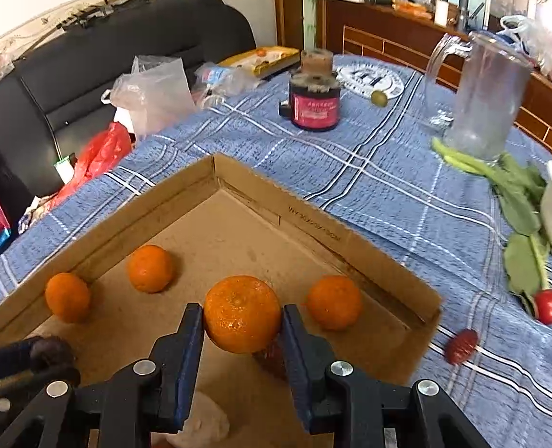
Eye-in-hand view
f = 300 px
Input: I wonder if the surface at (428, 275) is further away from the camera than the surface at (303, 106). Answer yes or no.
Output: No
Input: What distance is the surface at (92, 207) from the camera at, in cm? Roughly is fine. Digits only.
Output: 23
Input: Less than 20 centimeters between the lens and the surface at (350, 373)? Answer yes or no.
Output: Yes
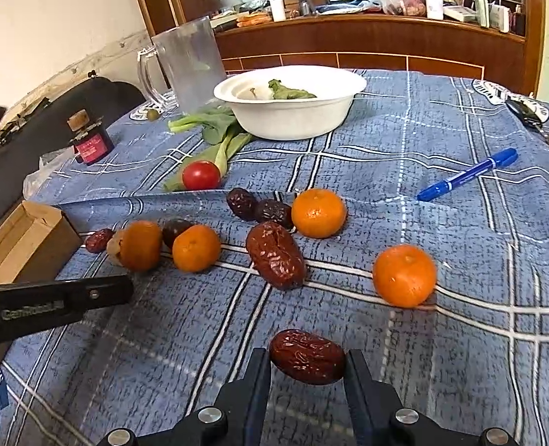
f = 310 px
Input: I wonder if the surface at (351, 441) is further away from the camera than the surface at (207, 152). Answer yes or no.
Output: No
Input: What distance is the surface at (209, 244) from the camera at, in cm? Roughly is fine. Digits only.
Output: 18
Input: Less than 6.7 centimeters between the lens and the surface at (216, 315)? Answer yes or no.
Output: No
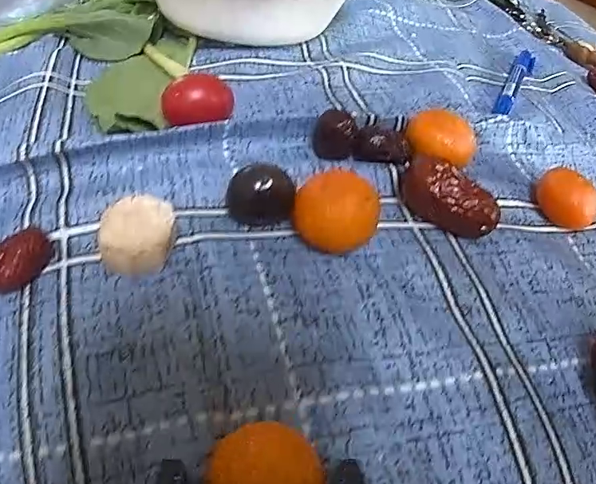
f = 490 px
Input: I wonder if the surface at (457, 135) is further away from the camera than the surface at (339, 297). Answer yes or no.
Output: Yes
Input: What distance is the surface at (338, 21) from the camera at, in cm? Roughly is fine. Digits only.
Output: 34
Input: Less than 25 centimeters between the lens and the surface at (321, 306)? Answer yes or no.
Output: Yes
